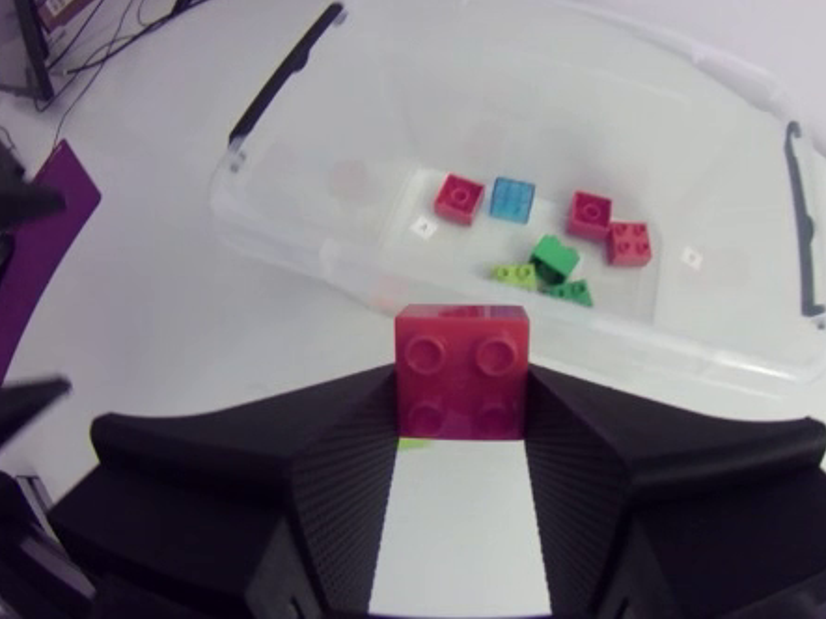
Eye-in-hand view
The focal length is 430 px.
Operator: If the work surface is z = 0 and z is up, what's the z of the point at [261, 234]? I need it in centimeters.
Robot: 18
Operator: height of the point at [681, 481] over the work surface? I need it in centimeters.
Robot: 26
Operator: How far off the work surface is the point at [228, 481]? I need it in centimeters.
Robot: 27
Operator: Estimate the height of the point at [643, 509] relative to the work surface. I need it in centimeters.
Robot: 26
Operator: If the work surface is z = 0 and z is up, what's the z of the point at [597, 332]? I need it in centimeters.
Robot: 17
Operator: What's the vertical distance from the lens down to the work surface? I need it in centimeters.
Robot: 31
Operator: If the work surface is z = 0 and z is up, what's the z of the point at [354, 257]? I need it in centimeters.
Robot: 18
